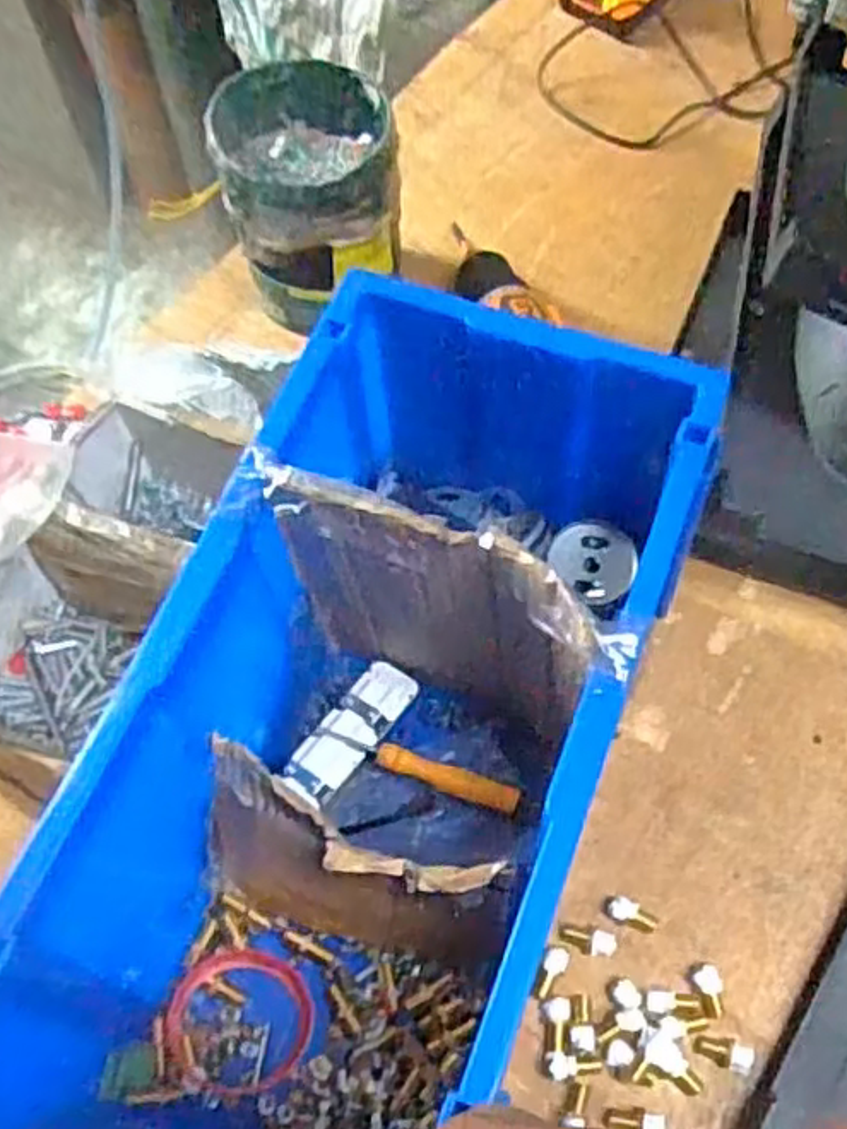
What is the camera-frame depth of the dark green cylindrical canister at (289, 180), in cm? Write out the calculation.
Opposite edges: (301, 59), (301, 335)
Actual span across the view ≈ 18.7 cm
Span in pixels = 335 - 59 = 276 px
Focal length ≈ 1020 px
Distance = focal length · actual span / span in pixels = 1020 · 18.7 / 276 = 69.1 cm
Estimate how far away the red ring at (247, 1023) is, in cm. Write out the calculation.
Opposite edges: (159, 1023), (317, 1023)
Actual span across the view ≈ 7.8 cm
Span in pixels = 317 - 159 = 158 px
Distance = focal length · actual span / span in pixels = 1020 · 7.8 / 158 = 50.4 cm
